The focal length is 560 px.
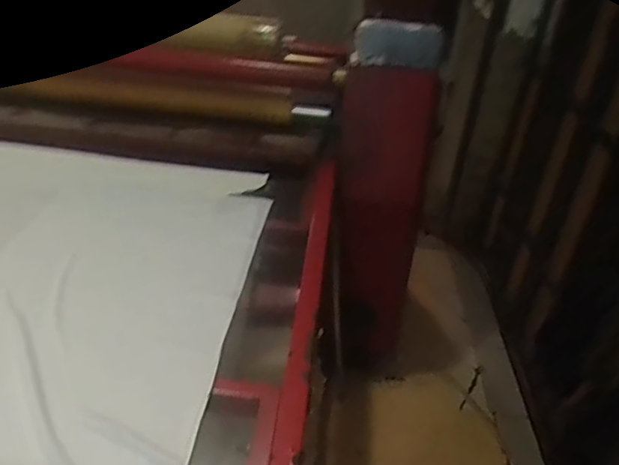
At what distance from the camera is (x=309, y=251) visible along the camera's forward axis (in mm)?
1223

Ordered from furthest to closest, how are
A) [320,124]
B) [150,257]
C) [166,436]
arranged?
[320,124], [150,257], [166,436]

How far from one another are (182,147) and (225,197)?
0.521 meters

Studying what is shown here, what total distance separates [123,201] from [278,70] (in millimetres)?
727

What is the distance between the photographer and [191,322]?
944 millimetres

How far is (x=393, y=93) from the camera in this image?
1.543 metres

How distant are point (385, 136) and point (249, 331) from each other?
28.29 inches

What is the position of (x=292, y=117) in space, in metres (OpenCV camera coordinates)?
(-0.051, -0.348, 1.702)

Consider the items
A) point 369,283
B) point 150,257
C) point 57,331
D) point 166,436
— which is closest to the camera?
point 166,436

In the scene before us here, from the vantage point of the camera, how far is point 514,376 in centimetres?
212.6

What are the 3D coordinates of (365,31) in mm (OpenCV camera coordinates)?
(161, -577, 1617)

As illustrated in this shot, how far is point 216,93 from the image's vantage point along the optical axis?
1769mm

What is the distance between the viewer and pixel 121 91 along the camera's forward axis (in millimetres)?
1820

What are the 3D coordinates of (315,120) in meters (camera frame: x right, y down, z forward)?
(0.016, -0.329, 1.649)

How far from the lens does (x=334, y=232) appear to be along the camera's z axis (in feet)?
6.260

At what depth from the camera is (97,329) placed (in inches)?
36.19

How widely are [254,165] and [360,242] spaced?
0.473 metres

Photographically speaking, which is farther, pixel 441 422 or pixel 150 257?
pixel 441 422

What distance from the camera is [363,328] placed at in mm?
2110

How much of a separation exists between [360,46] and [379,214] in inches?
20.69

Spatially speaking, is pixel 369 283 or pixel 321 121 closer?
pixel 321 121

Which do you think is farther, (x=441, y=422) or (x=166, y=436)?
(x=441, y=422)

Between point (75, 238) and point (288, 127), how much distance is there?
785mm
